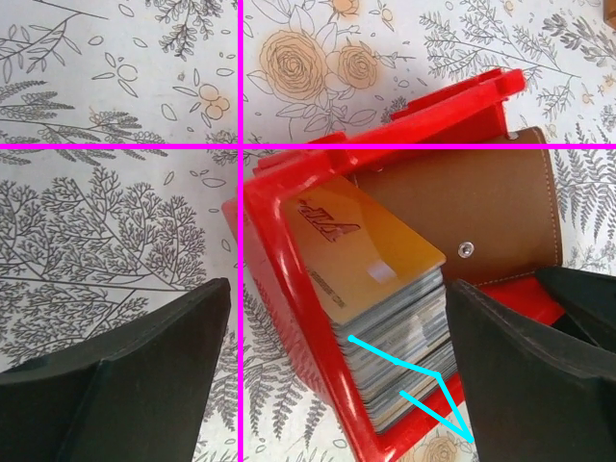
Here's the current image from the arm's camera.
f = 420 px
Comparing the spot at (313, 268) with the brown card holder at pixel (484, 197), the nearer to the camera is the spot at (313, 268).
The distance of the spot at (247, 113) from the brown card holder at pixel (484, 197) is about 13.2 cm.
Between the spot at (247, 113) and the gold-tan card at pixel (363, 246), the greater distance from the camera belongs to the spot at (247, 113).
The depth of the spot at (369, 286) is 15.0 cm.
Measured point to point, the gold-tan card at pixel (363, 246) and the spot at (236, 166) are 8.7 cm apart.
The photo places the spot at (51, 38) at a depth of 18.8 cm.
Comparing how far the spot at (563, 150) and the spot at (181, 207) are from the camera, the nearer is the spot at (181, 207).
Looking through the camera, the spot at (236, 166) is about 21.6 cm away.
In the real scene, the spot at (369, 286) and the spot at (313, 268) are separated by 2.3 cm, point to point.
